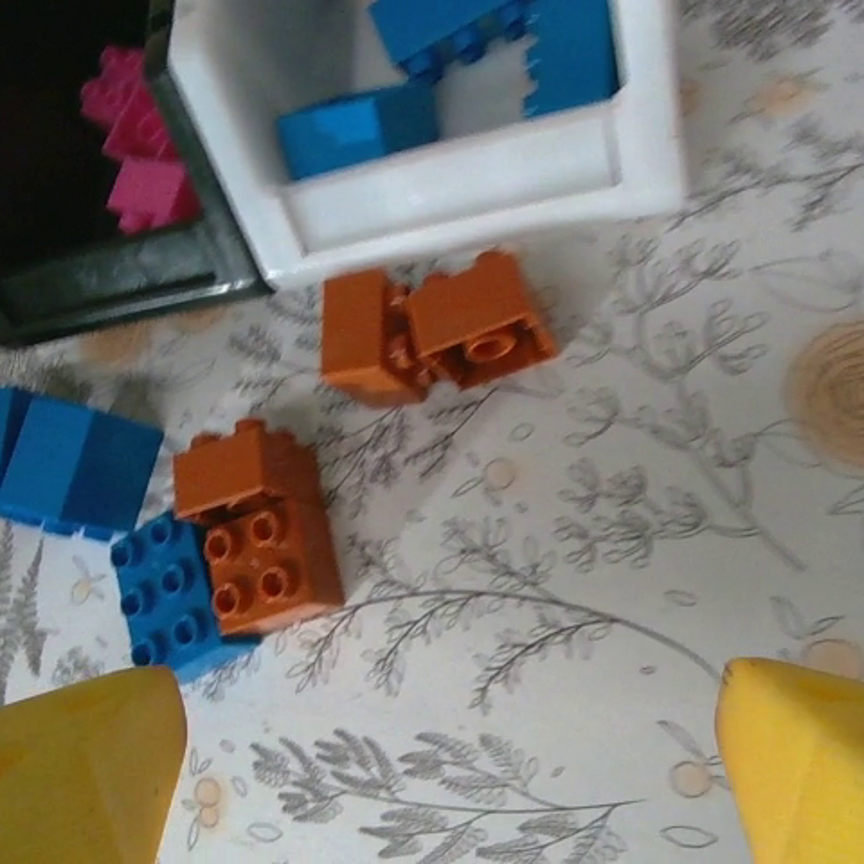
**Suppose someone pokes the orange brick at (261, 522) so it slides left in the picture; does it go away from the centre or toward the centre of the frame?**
away from the centre

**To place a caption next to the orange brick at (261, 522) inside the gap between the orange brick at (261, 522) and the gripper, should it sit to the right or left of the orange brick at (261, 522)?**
right

